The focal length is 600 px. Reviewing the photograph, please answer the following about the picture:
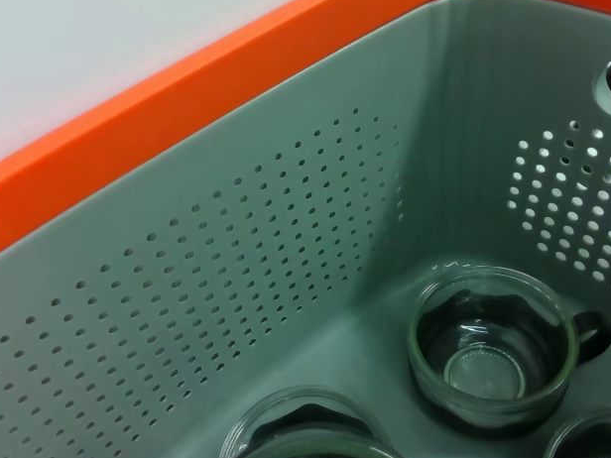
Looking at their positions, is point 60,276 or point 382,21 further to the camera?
point 382,21

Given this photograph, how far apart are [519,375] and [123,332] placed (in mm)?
198

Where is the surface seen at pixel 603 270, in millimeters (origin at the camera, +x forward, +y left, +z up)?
(299, -145, -20)

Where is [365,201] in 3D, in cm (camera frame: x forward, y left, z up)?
(29.9, -3.0, 1.4)

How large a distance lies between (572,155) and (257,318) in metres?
0.164

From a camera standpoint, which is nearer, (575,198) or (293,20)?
(293,20)

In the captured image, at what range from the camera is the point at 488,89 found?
0.273 metres

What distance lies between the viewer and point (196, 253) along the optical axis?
24.5cm

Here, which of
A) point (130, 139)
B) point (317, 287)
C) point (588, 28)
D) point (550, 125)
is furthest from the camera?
point (317, 287)

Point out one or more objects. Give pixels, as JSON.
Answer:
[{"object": "upright glass teacup", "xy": [493, 347]}]

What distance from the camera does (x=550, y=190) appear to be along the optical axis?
29.1cm

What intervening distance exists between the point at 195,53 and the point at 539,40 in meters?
0.138

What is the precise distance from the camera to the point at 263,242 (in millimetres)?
268

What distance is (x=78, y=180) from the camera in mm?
194

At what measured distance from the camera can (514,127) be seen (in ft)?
0.920

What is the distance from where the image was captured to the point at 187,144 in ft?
0.700

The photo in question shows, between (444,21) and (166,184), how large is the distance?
0.133 meters

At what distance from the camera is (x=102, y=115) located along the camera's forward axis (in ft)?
0.628
